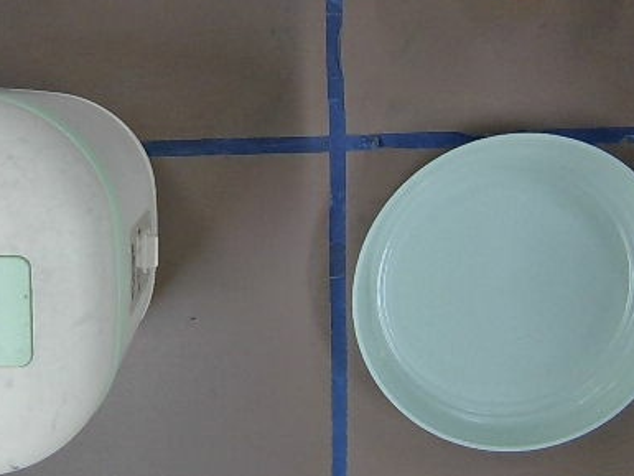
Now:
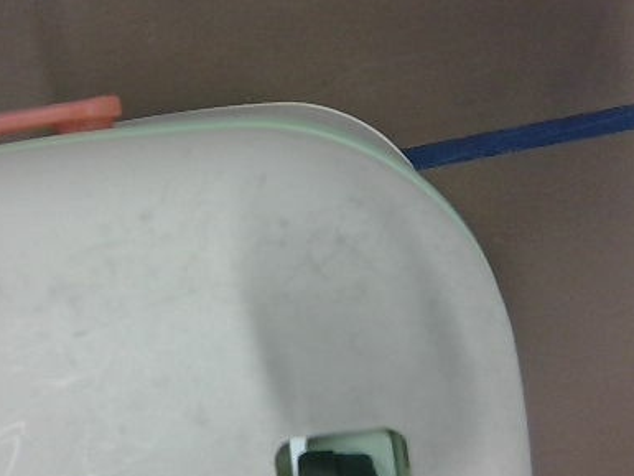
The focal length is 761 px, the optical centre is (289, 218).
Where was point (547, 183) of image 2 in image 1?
[244, 179]
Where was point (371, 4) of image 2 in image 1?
[142, 40]
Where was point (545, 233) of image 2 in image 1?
[240, 212]
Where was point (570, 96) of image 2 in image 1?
[265, 124]
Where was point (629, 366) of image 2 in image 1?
[286, 312]
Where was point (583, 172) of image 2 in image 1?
[268, 175]
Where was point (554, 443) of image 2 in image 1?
[231, 359]
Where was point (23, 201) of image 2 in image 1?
out of view
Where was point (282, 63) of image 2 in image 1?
[77, 68]
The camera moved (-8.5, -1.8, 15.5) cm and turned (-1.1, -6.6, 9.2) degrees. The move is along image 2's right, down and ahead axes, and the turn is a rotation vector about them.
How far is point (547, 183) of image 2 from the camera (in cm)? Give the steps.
In image 1: (244, 179)
Lens distortion: small
With the camera's turn undone = (244, 179) rotated by (1.1, 6.6, -9.2) degrees = (325, 165)
Disparity in x = 325 - 547 = -222 px
Pixels from centre = 325 - 289 = 36 px
Depth = (focal length * move right - pixels from centre * move ahead) / disparity = (761 * (-8.5) - 36 * 15.5) / (-222) = (-6468.5 - 558) / (-222) = -7026.5 / (-222) = 31.7 cm
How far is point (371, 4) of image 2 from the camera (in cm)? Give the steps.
In image 1: (142, 40)
Lens distortion: small
With the camera's turn undone = (142, 40) rotated by (1.1, 6.6, -9.2) degrees = (203, 46)
Disparity in x = 203 - 371 = -168 px
Pixels from centre = 203 - 289 = -86 px
Depth = (focal length * move right - pixels from centre * move ahead) / disparity = (761 * (-8.5) - (-86) * 15.5) / (-168) = (-6468.5 - (-1333)) / (-168) = -5135.5 / (-168) = 30.6 cm
